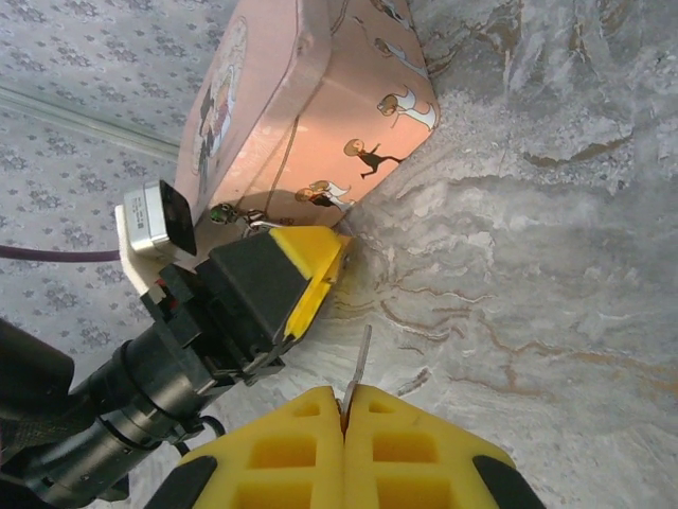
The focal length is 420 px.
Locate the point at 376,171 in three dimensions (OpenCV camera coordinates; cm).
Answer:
(2.1, -4.9, 24.4)

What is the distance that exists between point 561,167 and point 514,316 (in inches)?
2.35

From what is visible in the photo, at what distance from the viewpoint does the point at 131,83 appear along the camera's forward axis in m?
0.74

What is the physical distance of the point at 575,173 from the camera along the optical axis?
15.1cm

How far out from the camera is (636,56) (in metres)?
0.14

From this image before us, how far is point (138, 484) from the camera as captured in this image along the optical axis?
2.044 feet

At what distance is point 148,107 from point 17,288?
40.0cm

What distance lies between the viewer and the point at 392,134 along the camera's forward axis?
21.9cm

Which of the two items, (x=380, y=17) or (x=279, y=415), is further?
(x=380, y=17)

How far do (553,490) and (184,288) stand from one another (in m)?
0.17

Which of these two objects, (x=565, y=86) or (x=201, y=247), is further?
(x=201, y=247)

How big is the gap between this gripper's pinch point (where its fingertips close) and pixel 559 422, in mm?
87

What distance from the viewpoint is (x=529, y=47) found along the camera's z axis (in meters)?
0.18

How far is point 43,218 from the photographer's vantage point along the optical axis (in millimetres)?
731

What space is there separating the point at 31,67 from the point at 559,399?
0.92 meters

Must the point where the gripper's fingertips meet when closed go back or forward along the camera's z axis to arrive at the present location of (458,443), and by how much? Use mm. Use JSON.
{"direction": "back", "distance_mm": 26}

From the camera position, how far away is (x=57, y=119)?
79.0cm

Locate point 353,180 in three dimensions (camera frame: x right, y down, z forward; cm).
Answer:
(0.8, -4.5, 24.9)

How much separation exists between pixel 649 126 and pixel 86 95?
90.5cm

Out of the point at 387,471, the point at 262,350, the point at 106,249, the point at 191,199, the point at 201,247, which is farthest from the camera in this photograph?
the point at 106,249

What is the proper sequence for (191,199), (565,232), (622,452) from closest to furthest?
1. (622,452)
2. (565,232)
3. (191,199)

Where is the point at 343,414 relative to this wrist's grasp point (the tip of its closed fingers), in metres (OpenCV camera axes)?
(0.000, -0.005, -0.014)

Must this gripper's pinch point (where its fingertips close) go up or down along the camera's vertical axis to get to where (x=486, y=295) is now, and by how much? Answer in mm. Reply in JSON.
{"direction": "up", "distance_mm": 19}

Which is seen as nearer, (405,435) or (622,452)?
(405,435)

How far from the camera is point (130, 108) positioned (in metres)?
0.81

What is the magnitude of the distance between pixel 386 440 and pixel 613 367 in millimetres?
95

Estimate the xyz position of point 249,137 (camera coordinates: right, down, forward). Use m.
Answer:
(-0.046, -0.059, 0.208)
